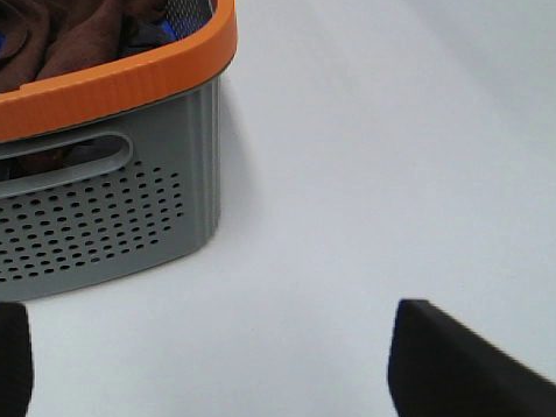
how far is the grey basket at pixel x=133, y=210 away from the gripper tips
Give it in m. Tell me briefly.

I estimate 0.244 metres.

